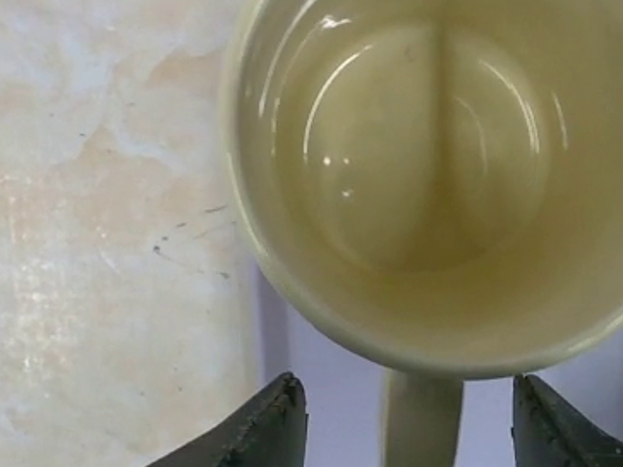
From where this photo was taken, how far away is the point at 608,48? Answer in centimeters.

12.5 cm or so.

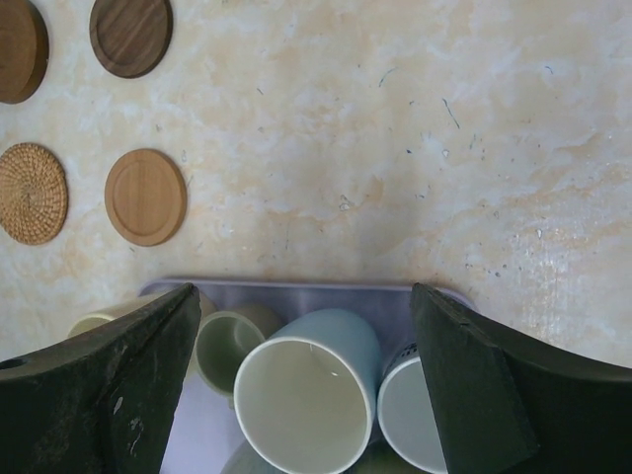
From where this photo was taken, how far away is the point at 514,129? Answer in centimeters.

26.3 cm or so.

